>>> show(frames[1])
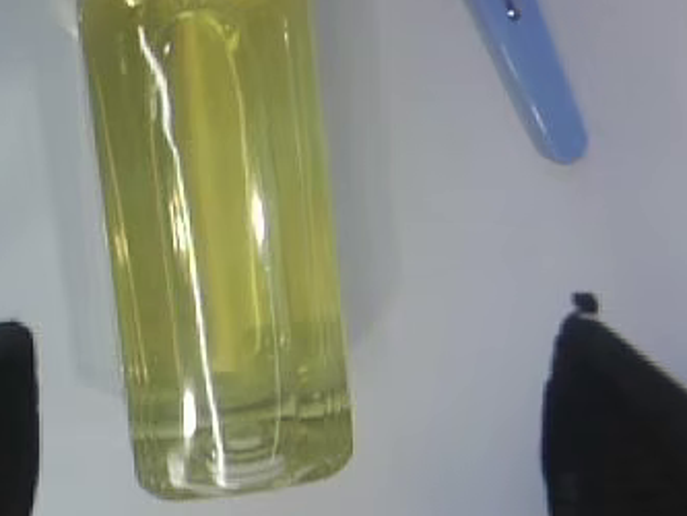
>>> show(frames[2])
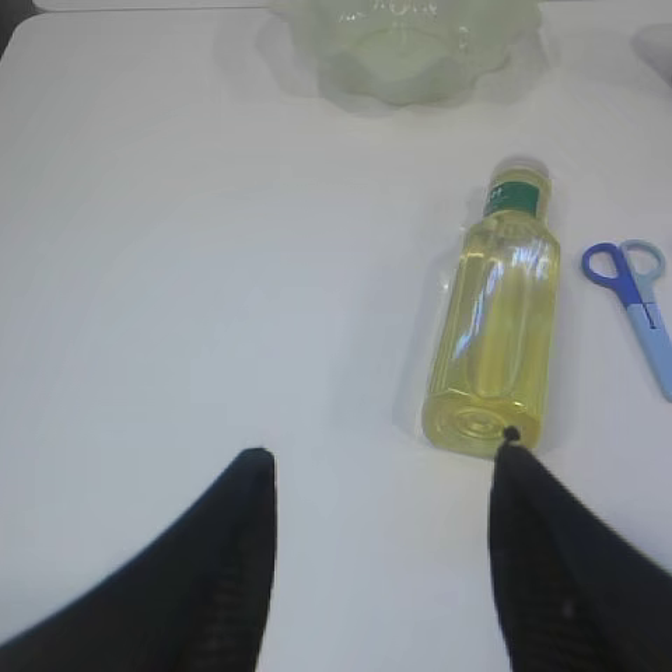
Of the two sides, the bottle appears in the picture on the right.
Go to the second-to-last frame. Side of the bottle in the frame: left.
